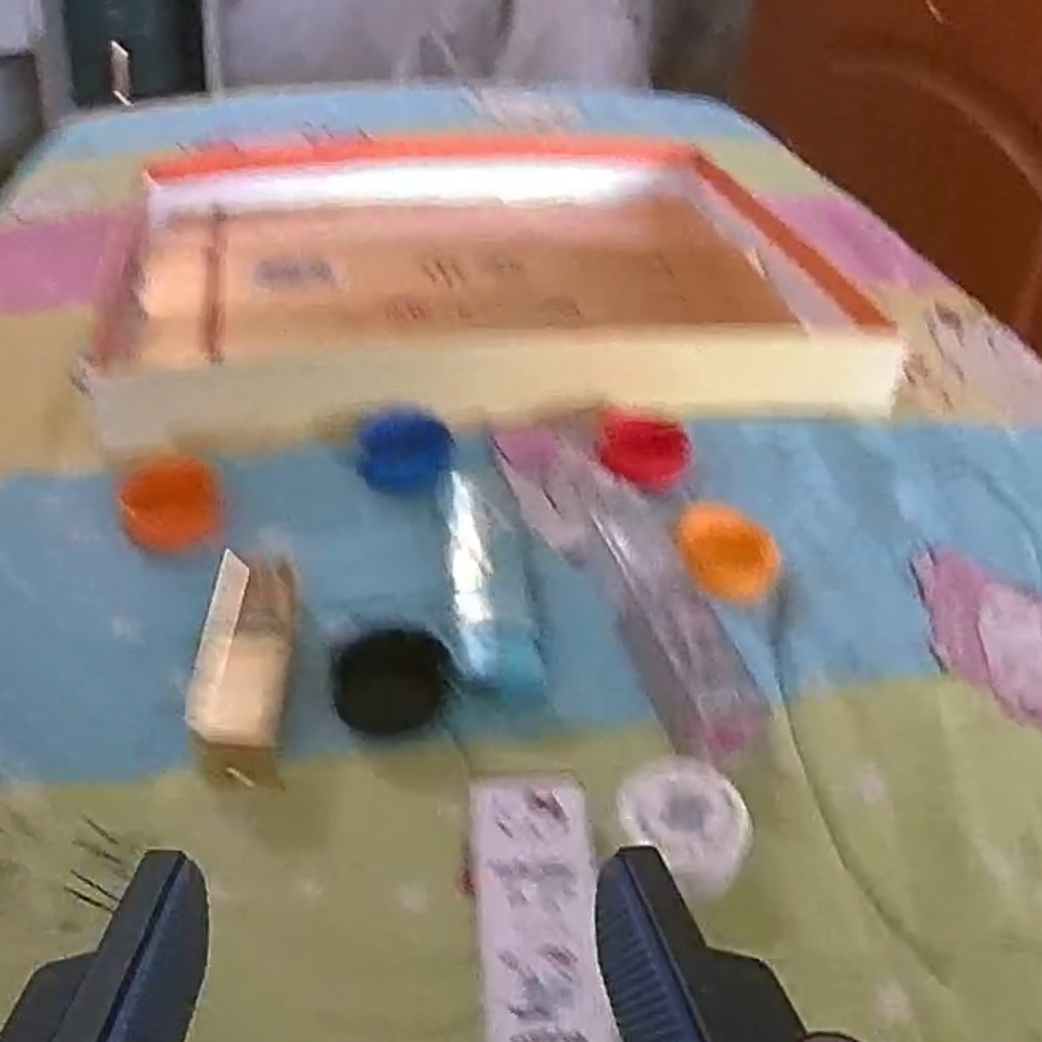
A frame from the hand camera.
**Question:** Out of the orange cap at 168,500 and the flat white printed box at 540,948, which one is the farther away?
**Answer:** The orange cap

**Question:** How far off is the shallow open tray at 497,378 from the red cap at 643,447, in centimetres? Roughly is fine.
**Answer:** Around 5 cm

**Question:** Depth to the blue cap at 401,447, please. (in centimetres) Roughly is fine.
**Answer:** Around 30 cm

**Question:** gripper aperture needed for the black cap at 393,682, in centimetres? Roughly is fine.
**Answer:** Around 3 cm

**Question:** For a two-finger grasp, how wide is the gold rectangular box at 241,667, in centimetres? Roughly is fine.
**Answer:** Around 2 cm

**Question:** between the shallow open tray and the cartoon-print tablecloth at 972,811 which is further from camera
**Answer:** The shallow open tray

